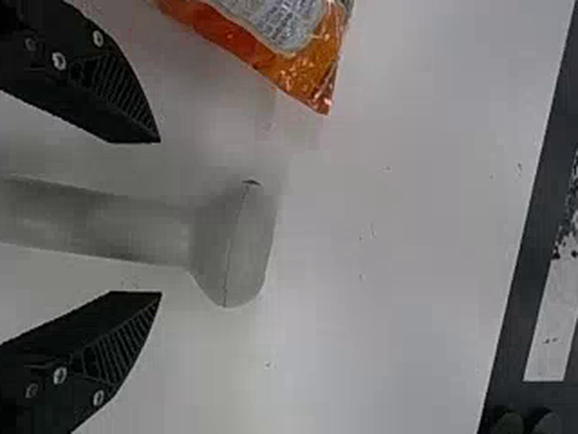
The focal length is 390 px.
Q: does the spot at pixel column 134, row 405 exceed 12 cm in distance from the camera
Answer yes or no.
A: Yes
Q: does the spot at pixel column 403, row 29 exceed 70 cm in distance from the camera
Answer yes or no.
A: No
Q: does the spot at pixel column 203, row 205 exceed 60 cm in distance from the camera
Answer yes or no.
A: No
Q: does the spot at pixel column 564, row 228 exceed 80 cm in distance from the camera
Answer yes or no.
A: Yes
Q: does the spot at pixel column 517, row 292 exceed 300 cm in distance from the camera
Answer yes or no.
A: No
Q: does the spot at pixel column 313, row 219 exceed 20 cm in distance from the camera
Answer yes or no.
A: Yes
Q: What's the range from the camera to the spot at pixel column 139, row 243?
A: Approximately 20.0 cm
